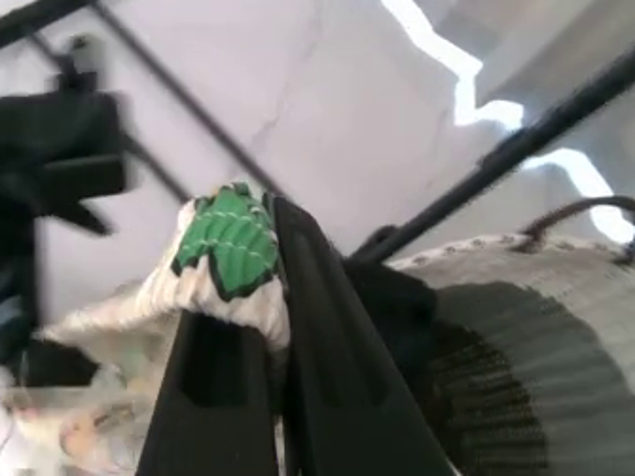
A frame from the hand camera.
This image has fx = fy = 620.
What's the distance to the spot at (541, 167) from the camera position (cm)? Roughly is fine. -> 140
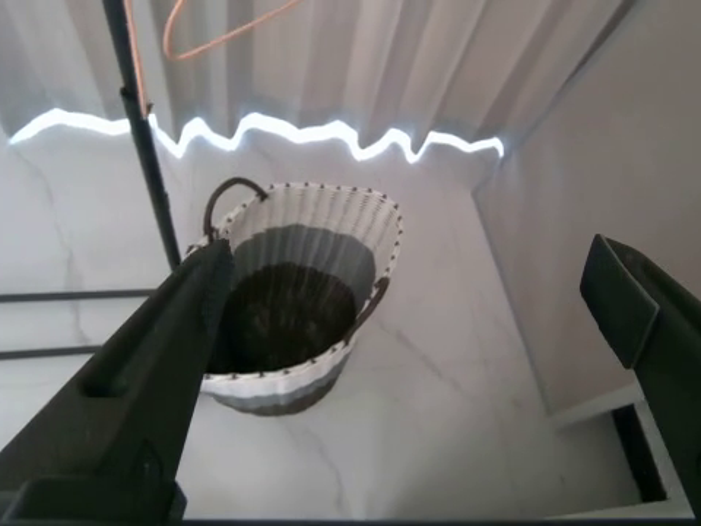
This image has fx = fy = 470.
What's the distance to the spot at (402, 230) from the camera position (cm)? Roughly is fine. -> 93
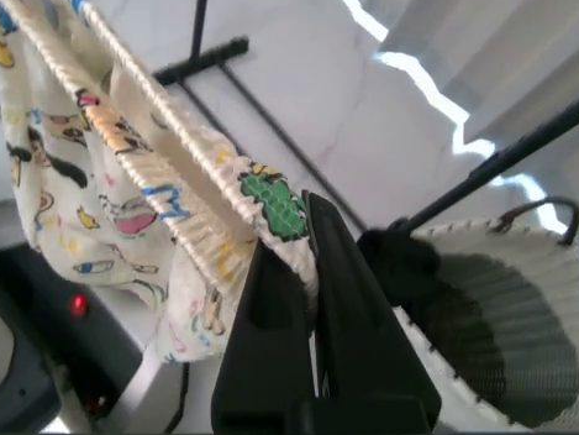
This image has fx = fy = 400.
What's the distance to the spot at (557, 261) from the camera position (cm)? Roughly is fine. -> 73
